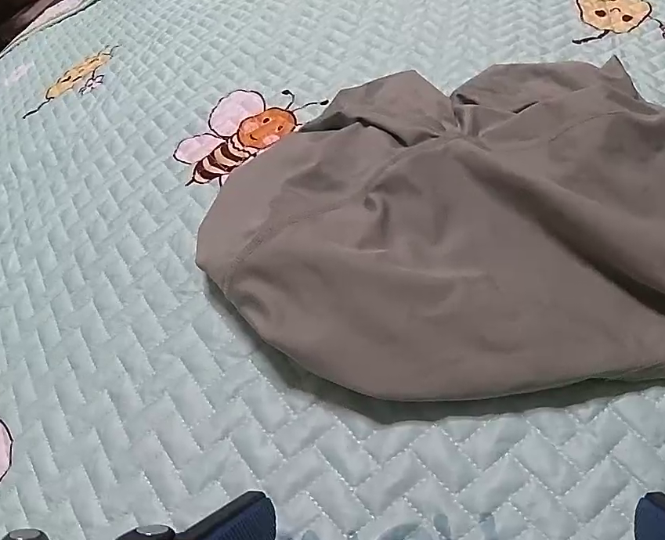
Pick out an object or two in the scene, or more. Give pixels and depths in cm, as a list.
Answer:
- grey-green garment (489, 242): 28.3 cm
- mint quilt (58, 257): 40.5 cm

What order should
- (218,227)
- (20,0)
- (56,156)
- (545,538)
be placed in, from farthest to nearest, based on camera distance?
1. (20,0)
2. (56,156)
3. (218,227)
4. (545,538)

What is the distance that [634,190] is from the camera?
0.276m

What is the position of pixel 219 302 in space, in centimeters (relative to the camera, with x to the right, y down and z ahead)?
(-6.4, 1.7, 32.8)

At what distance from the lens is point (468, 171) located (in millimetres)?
301

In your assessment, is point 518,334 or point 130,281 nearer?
point 518,334

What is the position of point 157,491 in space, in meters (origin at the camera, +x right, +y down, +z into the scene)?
(-0.088, 0.102, 0.261)

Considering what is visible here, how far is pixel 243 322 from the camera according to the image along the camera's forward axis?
1.030 feet

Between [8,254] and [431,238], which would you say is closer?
[431,238]

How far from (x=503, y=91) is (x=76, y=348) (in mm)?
310

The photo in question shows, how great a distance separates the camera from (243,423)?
27.4cm

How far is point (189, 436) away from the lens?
0.906 feet

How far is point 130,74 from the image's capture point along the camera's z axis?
580mm

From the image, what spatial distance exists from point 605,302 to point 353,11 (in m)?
0.414

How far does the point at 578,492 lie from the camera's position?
0.209m

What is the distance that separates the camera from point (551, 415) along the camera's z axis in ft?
0.770

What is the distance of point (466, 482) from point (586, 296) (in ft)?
0.351

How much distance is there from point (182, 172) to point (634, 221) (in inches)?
12.16
